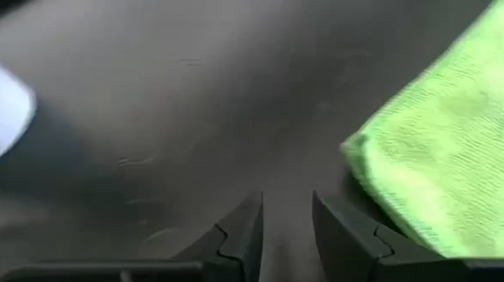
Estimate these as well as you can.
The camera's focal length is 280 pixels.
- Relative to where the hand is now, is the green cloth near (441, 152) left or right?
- Right.
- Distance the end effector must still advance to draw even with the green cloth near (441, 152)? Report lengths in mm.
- ~28 mm.
